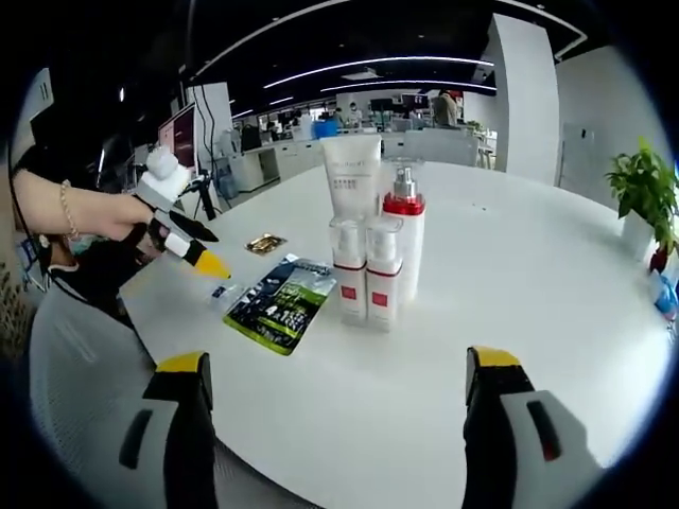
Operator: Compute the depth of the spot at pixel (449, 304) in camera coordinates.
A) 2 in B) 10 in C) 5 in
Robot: B
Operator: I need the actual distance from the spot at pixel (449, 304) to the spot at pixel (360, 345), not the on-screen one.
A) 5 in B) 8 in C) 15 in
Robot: A
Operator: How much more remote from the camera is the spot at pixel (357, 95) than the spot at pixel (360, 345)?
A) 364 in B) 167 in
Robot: B
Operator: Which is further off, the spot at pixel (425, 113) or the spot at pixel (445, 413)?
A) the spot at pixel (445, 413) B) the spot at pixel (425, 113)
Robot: B
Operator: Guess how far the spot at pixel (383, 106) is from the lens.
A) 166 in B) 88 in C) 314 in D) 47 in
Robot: A
